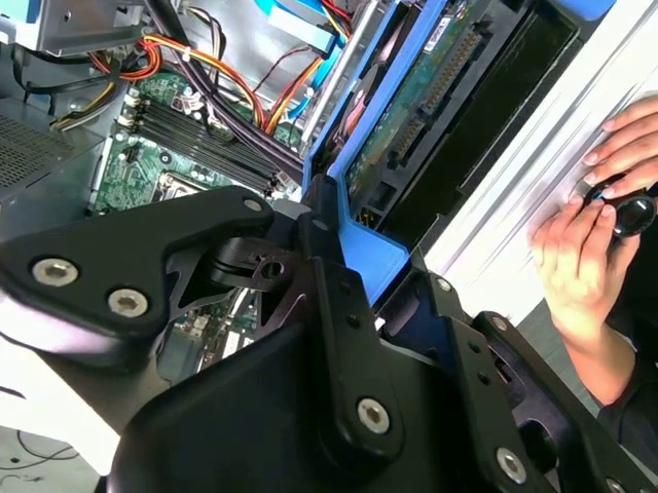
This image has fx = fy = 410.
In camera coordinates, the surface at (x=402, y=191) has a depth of 140 millimetres.
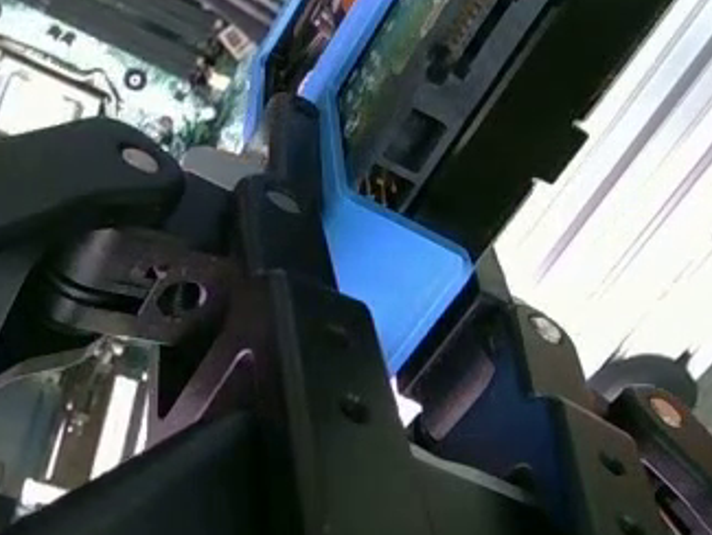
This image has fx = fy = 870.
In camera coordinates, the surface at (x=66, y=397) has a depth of 456 millimetres.
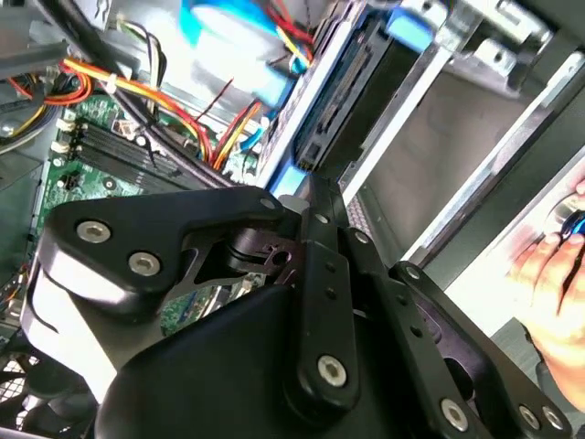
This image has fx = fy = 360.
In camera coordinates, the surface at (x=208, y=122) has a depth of 304 millimetres.
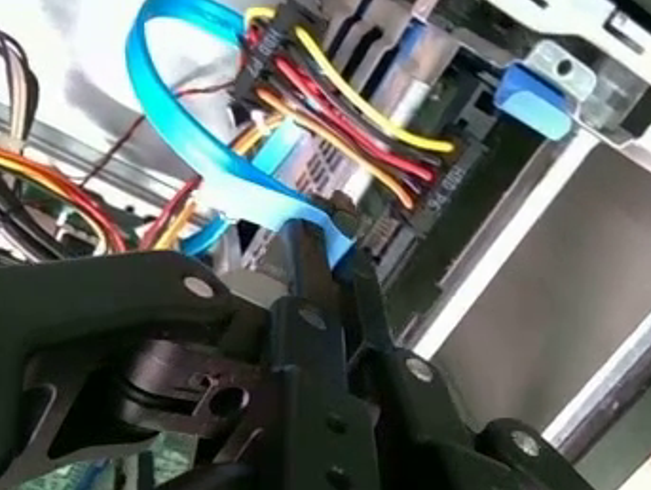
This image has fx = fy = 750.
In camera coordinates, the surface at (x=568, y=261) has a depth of 263 millimetres.
